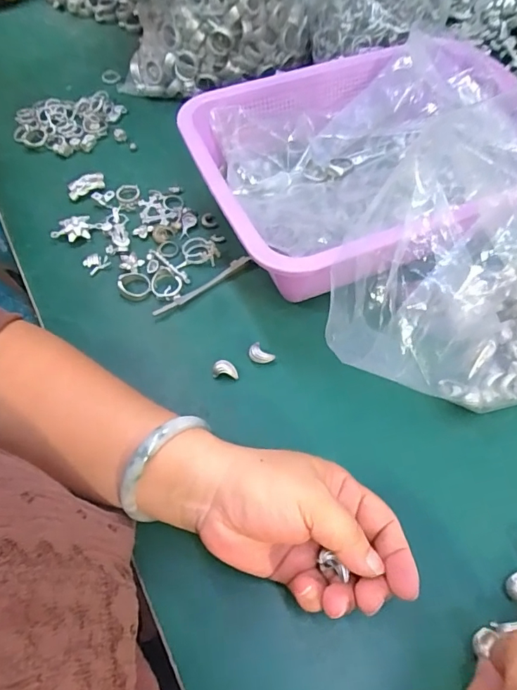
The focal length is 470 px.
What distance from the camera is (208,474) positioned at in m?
0.250

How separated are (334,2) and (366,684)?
2.043ft

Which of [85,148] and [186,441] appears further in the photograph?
[85,148]

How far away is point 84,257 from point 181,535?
260 mm

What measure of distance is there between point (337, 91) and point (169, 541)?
420 millimetres

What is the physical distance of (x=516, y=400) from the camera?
1.116 feet

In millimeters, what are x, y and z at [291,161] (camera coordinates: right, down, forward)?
(31, -173, 448)

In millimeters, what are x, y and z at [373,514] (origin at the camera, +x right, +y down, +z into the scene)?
(65, 95, 261)

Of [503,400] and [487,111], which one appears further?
[487,111]

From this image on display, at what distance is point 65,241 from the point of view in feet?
1.414

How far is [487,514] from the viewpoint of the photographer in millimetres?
304

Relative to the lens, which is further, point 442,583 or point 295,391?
point 295,391

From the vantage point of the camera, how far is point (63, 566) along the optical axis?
0.634ft

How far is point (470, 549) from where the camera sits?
0.959 feet

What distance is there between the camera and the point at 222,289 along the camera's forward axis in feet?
1.321

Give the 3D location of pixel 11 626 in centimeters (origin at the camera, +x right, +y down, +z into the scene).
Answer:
(-8.6, 9.8, 16.1)

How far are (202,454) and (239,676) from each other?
0.409 ft

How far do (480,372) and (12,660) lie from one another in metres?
0.318

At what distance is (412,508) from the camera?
0.309 metres

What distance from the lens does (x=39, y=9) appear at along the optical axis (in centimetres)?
65.1

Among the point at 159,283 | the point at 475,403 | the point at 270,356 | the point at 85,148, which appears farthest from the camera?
the point at 85,148

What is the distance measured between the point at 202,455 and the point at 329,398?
0.404ft

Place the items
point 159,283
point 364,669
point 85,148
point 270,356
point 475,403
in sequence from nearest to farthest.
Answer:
point 364,669 < point 475,403 < point 270,356 < point 159,283 < point 85,148
